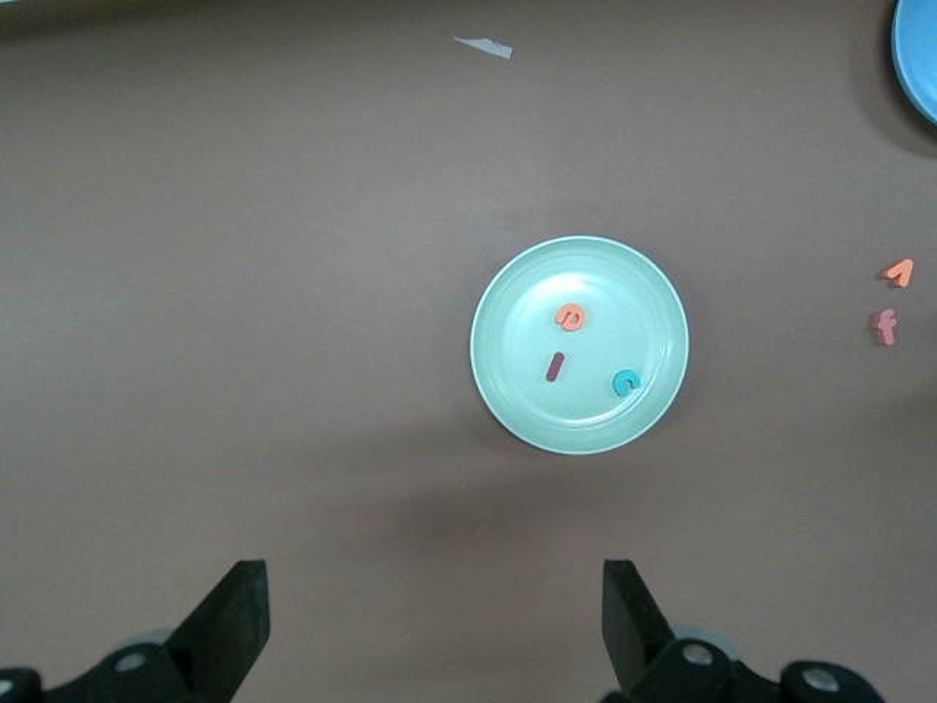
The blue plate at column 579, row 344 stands 0.021 m high.
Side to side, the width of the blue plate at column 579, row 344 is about 0.196 m.
